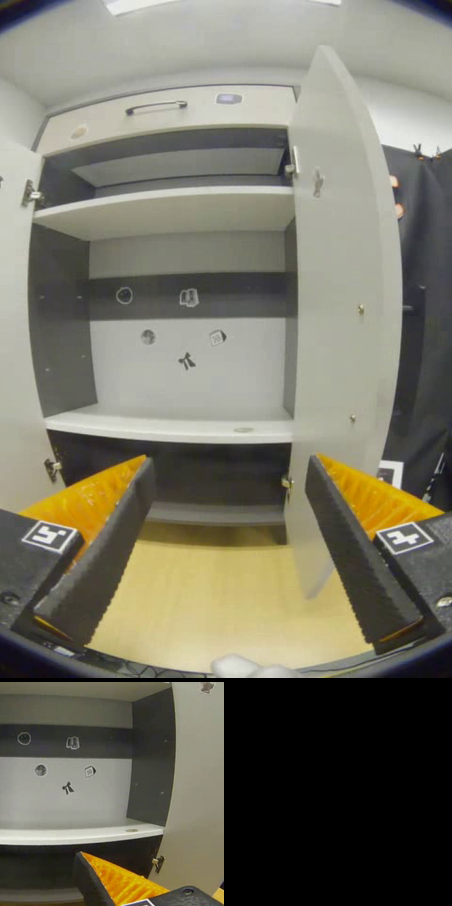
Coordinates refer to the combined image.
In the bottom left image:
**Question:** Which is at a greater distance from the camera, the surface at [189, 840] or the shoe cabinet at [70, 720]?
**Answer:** I'd go with the shoe cabinet at [70, 720].

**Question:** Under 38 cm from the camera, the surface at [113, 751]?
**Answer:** no

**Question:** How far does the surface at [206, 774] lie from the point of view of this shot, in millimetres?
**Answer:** The surface at [206, 774] sits about 392 mm away.

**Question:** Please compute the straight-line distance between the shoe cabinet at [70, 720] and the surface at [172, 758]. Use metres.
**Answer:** Close to 0.319 m.

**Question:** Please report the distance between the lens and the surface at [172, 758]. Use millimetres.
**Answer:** It's roughly 499 mm from the lens.

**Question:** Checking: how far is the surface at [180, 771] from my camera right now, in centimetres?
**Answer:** Depth: 47.0 cm.

